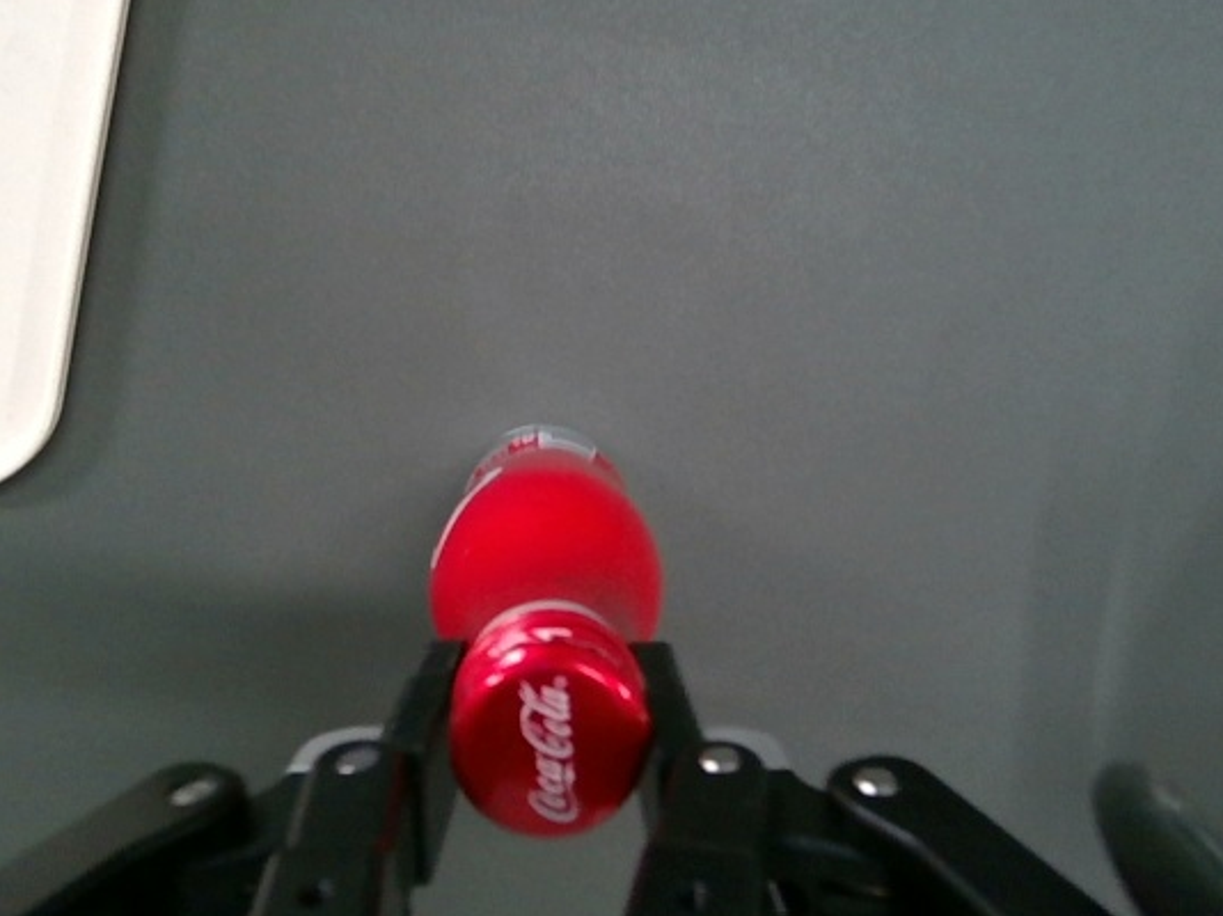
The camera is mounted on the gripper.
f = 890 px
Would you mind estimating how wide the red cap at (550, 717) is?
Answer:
Maybe 2.7 cm.
